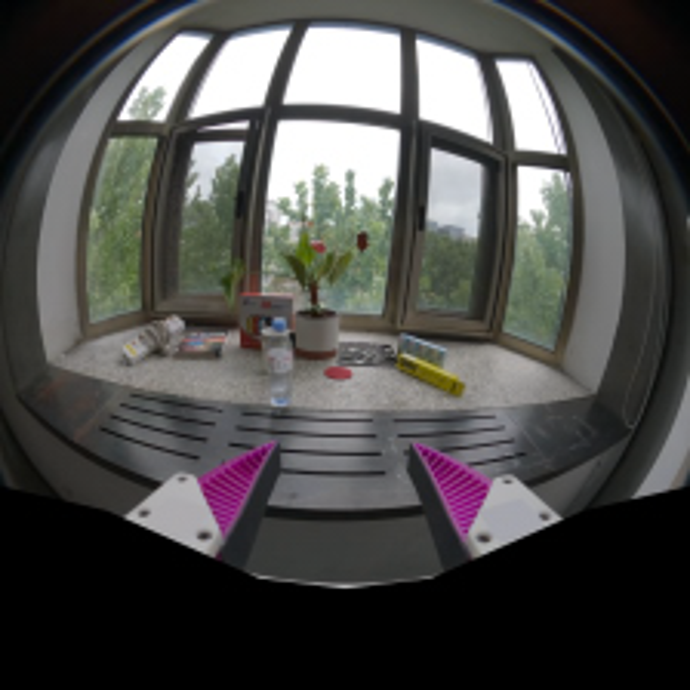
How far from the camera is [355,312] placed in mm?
1380

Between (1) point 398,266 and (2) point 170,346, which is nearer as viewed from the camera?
(2) point 170,346

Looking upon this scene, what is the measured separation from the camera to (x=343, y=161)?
3.582 feet

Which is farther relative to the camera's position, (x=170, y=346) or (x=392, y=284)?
(x=392, y=284)

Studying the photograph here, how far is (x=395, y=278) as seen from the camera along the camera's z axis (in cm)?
130.8

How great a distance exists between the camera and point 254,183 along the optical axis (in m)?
1.00

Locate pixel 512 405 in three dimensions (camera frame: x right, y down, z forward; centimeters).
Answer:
(54.0, 19.7, 73.2)

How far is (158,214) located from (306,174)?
0.78 metres

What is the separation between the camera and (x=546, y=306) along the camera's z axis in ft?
3.68

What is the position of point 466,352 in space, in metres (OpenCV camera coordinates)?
(0.574, 0.041, 1.189)

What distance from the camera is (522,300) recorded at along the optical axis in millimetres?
1262

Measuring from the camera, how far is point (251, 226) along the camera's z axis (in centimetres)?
109.5

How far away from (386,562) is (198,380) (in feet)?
3.32

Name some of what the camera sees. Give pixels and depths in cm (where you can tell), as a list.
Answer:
- small clear water bottle [278,349]
- potted plant [315,303]: 98.1 cm
- windowsill ledge [371,389]: 78.9 cm

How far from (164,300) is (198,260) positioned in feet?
0.99

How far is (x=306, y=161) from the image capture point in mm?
1078

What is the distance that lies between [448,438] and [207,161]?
1534mm

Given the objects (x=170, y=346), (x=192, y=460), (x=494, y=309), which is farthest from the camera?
(x=494, y=309)
